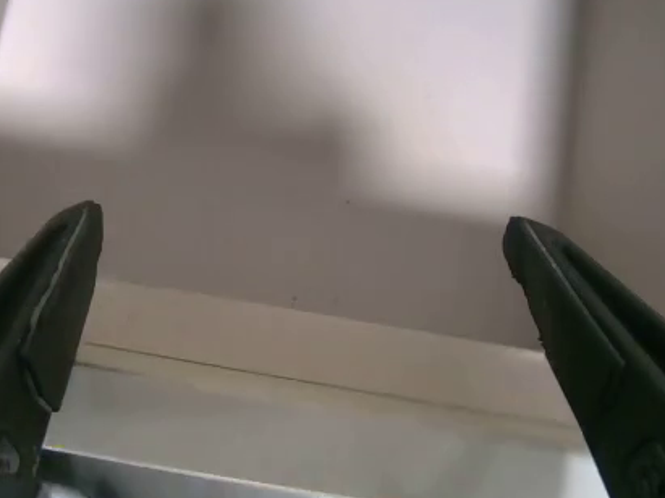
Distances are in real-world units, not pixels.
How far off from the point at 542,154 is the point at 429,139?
6.8cm

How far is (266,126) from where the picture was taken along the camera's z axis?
30.4cm

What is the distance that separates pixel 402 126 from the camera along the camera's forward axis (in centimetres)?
31.8

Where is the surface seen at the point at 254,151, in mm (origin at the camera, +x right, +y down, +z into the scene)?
(-45, -56, 301)

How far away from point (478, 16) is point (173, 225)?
0.223m

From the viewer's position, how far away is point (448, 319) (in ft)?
1.004

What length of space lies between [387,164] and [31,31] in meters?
0.220

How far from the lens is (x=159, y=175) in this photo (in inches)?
11.43

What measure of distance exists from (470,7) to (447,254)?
153 mm

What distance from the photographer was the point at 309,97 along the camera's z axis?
310 mm

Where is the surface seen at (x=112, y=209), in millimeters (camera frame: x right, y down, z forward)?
(-123, -22, 282)

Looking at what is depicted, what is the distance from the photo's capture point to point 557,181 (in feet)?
1.064

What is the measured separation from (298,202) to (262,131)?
0.046 metres

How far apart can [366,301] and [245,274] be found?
0.070 metres

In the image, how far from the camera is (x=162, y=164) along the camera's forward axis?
0.956ft

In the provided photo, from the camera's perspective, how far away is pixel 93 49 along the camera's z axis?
0.290 metres

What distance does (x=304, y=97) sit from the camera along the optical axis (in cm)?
31.0

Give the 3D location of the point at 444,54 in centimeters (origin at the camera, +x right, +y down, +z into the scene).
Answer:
(6.6, -11.8, 32.7)
